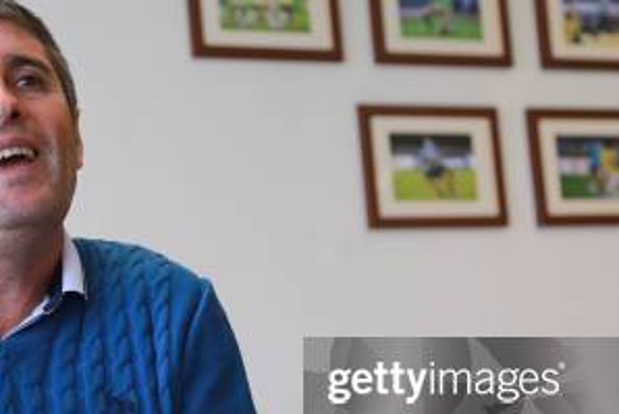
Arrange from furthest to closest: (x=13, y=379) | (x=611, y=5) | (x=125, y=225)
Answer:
(x=611, y=5)
(x=125, y=225)
(x=13, y=379)

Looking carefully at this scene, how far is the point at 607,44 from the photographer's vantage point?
3745 mm

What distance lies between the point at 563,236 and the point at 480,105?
39 centimetres

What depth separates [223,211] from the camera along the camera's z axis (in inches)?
129

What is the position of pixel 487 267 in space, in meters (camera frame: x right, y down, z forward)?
(0.44, 0.15, 3.52)

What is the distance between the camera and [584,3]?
3736 mm

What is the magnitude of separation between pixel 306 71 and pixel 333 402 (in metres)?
0.80

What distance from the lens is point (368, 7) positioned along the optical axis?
3.51 meters

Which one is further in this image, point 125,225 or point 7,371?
point 125,225

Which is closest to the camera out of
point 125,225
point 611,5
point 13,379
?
point 13,379

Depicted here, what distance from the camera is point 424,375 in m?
3.38

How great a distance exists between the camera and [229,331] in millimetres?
1787

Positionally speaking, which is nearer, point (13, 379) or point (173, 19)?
point (13, 379)

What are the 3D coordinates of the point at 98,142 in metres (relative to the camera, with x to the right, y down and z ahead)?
(-0.49, -0.15, 3.20)

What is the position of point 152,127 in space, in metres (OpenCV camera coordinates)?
(-0.37, -0.18, 3.25)

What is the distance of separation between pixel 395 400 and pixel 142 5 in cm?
111

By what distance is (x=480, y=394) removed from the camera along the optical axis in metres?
3.42

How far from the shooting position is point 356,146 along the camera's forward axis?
11.3ft

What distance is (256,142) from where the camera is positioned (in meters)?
3.34

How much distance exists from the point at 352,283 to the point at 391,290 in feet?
0.34

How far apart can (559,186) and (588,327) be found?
0.37 meters

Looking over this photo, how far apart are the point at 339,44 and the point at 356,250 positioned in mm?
507

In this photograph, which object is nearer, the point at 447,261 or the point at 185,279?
the point at 185,279
